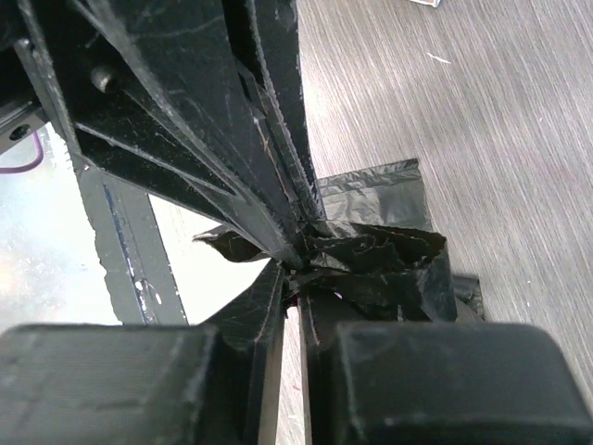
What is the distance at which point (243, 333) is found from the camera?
74 millimetres

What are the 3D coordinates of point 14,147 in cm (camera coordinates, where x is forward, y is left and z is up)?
(53.0, 41.9, 11.0)

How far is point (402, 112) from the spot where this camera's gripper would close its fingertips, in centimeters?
28.2

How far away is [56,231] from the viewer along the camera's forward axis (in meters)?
0.511

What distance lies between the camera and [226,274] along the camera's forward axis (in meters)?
0.439

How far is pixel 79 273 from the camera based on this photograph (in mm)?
502

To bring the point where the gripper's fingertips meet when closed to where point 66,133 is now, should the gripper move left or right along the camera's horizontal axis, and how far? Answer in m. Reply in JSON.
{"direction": "left", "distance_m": 0.060}

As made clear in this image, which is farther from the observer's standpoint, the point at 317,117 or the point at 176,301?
the point at 176,301

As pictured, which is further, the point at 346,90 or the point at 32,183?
the point at 32,183

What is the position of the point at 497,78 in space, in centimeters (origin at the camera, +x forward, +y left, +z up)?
(34.7, -19.2, 13.9)

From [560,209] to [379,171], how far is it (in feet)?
0.561

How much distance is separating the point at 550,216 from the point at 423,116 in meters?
0.153

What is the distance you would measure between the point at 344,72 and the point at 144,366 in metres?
0.401

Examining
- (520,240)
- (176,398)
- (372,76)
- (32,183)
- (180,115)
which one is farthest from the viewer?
(32,183)

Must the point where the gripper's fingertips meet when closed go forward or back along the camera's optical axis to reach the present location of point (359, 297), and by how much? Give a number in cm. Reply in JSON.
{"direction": "back", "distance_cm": 4.3}

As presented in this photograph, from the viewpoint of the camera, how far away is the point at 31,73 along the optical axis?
7.8 cm

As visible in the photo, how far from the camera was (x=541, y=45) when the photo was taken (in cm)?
33.5

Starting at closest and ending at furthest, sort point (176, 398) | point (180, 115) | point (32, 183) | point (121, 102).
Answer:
point (176, 398) → point (180, 115) → point (121, 102) → point (32, 183)

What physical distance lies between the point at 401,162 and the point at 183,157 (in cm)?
31.1

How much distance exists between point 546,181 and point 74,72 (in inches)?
15.16

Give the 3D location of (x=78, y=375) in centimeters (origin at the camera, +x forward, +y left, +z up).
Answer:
(3.2, 1.9, -1.4)

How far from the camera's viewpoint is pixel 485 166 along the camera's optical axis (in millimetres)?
352

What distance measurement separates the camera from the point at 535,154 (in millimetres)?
340

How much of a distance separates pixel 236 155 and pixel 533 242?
1.166 ft

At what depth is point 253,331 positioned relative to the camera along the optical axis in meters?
0.075

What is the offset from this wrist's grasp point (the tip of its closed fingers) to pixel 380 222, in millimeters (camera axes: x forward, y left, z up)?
(234, -90, 17)
